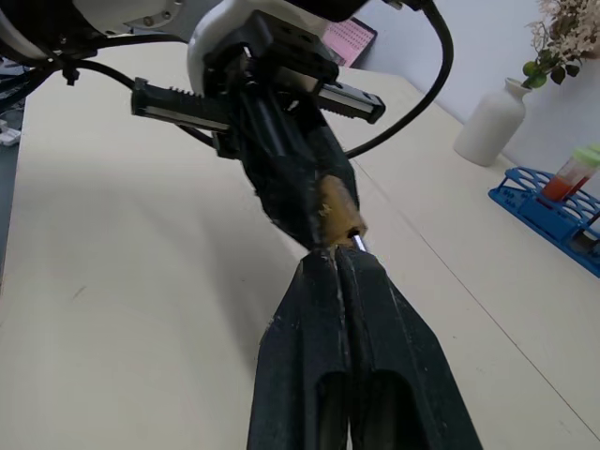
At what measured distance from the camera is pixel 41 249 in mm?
265

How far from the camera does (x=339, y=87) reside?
0.554 ft

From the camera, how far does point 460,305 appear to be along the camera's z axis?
35.8 centimetres

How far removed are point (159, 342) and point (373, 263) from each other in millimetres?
203

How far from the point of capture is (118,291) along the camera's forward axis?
10.19 inches

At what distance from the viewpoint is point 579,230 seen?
54.1cm

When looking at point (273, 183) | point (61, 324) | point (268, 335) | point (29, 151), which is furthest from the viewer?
point (29, 151)

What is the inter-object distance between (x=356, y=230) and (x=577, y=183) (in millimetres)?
585

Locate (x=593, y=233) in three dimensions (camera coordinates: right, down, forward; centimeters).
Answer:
(43.4, 1.8, 52.9)

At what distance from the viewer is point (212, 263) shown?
0.30 meters

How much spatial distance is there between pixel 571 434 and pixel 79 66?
449 mm

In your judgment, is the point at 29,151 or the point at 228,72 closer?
the point at 228,72

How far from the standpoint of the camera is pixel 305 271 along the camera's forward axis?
78mm

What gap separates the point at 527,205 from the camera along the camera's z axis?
0.57m

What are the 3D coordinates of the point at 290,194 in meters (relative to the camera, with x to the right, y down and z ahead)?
(-0.002, -0.009, 0.123)

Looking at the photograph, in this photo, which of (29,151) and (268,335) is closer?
(268,335)

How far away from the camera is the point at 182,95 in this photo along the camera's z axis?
0.15 metres

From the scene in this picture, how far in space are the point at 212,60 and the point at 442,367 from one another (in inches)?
5.81

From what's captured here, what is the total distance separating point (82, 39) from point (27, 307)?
16.9 centimetres

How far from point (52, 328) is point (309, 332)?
0.23 metres

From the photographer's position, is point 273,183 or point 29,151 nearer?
point 273,183

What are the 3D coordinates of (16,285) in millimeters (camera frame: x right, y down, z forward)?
(-184, 42, 240)

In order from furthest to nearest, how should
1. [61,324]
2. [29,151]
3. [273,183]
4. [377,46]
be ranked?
1. [377,46]
2. [29,151]
3. [61,324]
4. [273,183]
